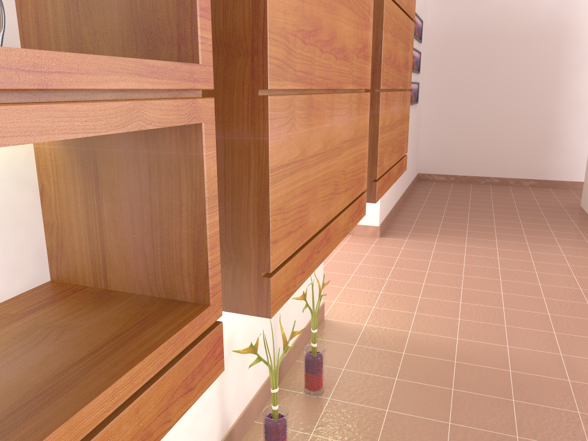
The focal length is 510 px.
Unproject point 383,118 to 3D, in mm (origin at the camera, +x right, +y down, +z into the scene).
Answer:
(353, -400, 2000)

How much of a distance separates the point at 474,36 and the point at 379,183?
531 centimetres

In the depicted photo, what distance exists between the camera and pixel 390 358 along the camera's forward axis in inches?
94.8

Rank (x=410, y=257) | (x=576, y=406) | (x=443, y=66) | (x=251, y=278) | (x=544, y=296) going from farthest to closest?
(x=443, y=66) → (x=410, y=257) → (x=544, y=296) → (x=576, y=406) → (x=251, y=278)

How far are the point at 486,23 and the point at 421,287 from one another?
14.9 ft

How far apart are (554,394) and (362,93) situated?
1.52 m

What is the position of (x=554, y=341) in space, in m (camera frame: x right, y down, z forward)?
(1.32, 0.61, 2.57)

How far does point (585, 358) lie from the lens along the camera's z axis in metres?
2.41

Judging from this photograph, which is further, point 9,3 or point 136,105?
point 9,3

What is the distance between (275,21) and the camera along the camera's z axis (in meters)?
0.89

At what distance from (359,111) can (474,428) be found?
49.6 inches

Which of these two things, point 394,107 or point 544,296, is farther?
point 544,296

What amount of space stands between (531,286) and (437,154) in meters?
3.92

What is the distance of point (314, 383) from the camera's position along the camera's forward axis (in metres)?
2.09

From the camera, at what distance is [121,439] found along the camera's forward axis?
0.57m

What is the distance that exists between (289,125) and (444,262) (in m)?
3.01

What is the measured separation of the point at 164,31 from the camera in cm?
67

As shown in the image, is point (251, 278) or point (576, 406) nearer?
point (251, 278)

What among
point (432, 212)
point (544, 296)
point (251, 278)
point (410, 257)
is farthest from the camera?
point (432, 212)

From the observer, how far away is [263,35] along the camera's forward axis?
2.85 feet

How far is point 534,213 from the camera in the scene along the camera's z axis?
522 centimetres

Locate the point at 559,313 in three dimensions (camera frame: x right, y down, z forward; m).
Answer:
(1.51, 0.53, 2.89)

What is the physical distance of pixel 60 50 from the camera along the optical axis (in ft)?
2.40
